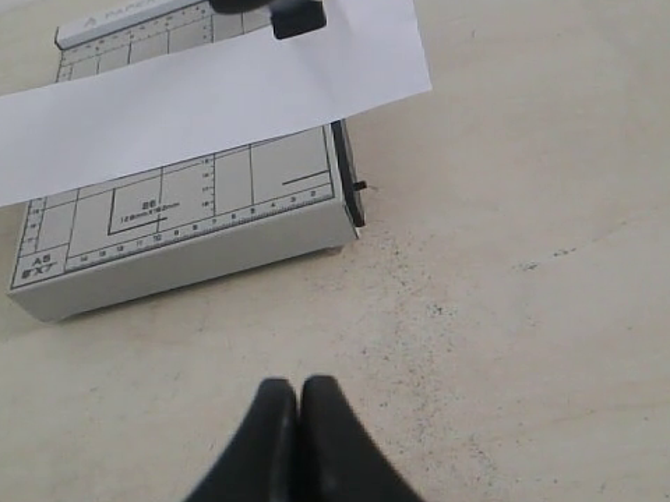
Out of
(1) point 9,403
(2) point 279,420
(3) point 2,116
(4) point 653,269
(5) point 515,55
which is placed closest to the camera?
(2) point 279,420

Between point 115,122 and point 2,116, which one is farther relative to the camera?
point 2,116

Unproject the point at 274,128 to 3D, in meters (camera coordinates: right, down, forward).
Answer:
(-0.032, -0.064, 0.356)

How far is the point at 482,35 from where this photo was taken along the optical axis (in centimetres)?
40.8

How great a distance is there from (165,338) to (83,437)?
0.06 metres

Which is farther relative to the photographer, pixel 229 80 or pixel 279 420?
pixel 229 80

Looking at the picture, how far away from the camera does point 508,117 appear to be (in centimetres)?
36.5

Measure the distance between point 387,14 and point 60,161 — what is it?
20.4 centimetres

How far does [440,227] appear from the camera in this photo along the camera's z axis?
33.7cm

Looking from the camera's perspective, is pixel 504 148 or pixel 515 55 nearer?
pixel 504 148

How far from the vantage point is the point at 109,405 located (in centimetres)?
33.2

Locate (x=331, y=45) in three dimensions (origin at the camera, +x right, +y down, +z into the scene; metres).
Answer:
(-0.002, -0.115, 0.384)

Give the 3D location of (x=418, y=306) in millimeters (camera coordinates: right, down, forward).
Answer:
(38, 25, 315)

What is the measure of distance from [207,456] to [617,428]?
16.6 centimetres

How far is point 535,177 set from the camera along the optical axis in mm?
338

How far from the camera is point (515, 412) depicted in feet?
0.91

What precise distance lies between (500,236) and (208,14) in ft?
0.80

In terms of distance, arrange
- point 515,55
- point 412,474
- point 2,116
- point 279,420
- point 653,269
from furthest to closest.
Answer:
point 2,116
point 515,55
point 653,269
point 412,474
point 279,420

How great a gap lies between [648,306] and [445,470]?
4.14 inches

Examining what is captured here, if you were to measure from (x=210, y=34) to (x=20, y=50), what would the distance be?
0.754 feet

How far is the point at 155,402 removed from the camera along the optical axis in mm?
325

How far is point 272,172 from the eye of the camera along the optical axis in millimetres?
338

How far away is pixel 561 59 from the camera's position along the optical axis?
1.241ft
